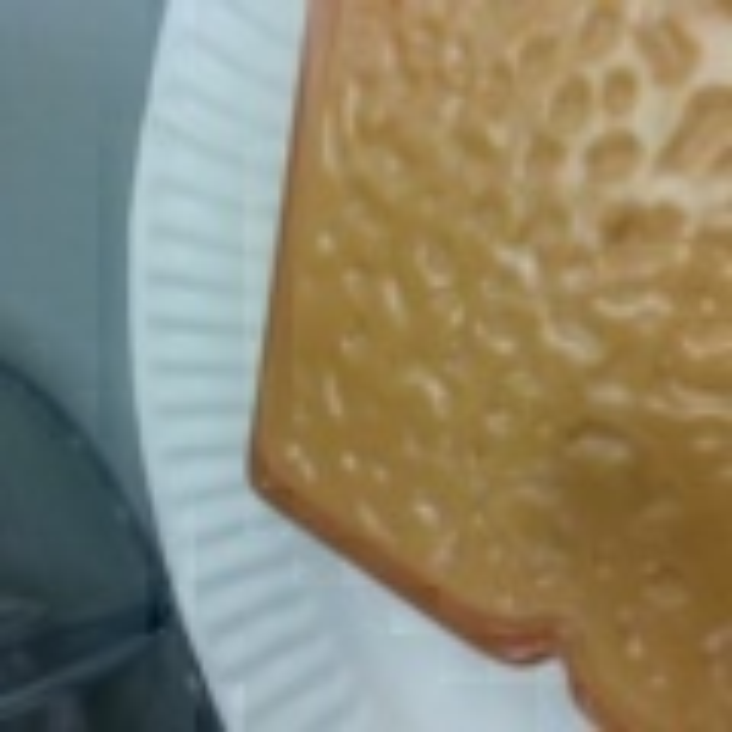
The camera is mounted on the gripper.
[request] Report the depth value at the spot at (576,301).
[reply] 0.093 m
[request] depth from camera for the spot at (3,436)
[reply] 0.252 m
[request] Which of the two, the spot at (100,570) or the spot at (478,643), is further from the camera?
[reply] the spot at (100,570)
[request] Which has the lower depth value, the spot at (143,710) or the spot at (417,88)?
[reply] the spot at (417,88)
